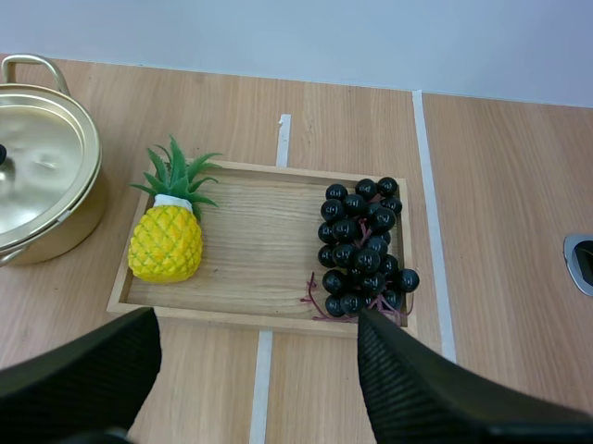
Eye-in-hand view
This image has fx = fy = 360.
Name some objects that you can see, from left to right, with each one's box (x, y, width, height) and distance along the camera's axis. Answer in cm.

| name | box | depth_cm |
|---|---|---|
| gold metal pot | [0, 55, 107, 211] | 28.6 |
| wooden tray | [107, 162, 306, 175] | 34.4 |
| yellow toy pineapple | [128, 136, 90, 147] | 27.8 |
| black grape bunch | [302, 178, 118, 144] | 30.2 |

